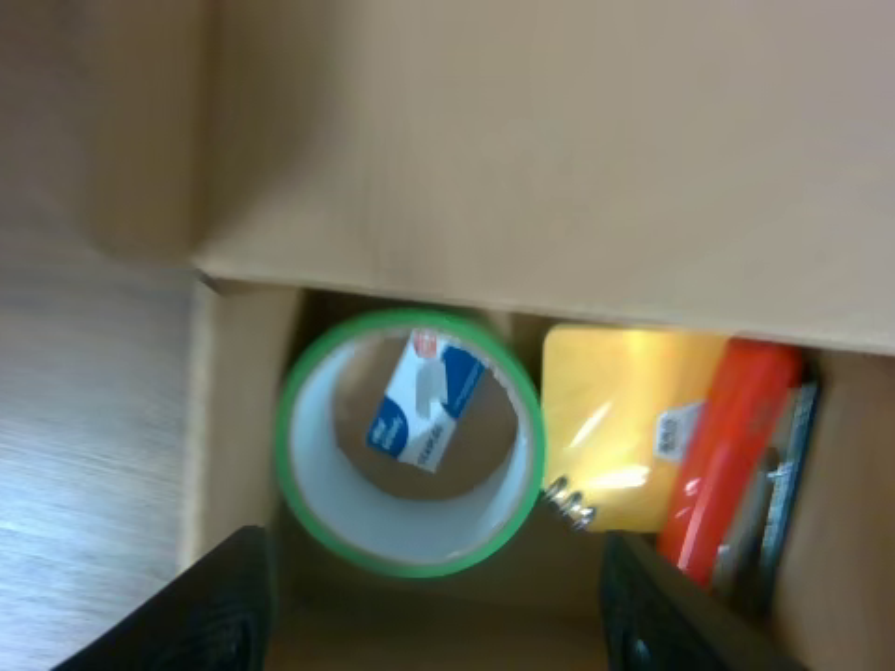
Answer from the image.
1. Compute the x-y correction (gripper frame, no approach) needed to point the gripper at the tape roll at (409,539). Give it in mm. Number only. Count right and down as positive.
[-11, 83]
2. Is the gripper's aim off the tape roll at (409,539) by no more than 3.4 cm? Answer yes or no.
No.
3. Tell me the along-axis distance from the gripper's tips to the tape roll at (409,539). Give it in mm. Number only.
91
